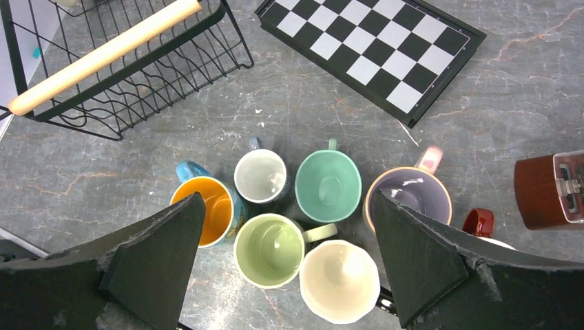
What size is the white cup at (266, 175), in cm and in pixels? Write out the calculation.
Physical size ≈ 7.4 cm
Opposite edges: (238, 162), (288, 186)
Size in pixels = √((288 - 238)² + (186 - 162)²) = 55 px
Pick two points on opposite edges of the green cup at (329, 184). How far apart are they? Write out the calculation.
Physical size ≈ 9.1 cm
Opposite edges: (300, 207), (356, 165)
Size in pixels = √((356 - 300)² + (207 - 165)²) = 70 px
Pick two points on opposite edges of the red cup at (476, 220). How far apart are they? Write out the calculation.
Physical size ≈ 3.3 cm
Opposite edges: (466, 218), (494, 225)
Size in pixels = √((494 - 466)² + (225 - 218)²) = 29 px
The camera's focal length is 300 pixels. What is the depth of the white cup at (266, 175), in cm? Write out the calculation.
Distance from the camera = focal length × physical size / size in pixels = 300 × 7.4 / 55 = 40.4 cm
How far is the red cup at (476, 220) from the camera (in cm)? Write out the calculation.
Distance from the camera = focal length × physical size / size in pixels = 300 × 3.3 / 29 = 34.1 cm
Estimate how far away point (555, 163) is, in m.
0.337
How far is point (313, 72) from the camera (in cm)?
49.0
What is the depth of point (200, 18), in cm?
55.8
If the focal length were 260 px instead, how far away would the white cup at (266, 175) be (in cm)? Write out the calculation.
Distance from the camera = focal length × physical size / size in pixels = 260 × 7.4 / 55 = 35.0 cm
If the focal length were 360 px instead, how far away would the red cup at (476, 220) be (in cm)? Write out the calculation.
Distance from the camera = focal length × physical size / size in pixels = 360 × 3.3 / 29 = 41.0 cm
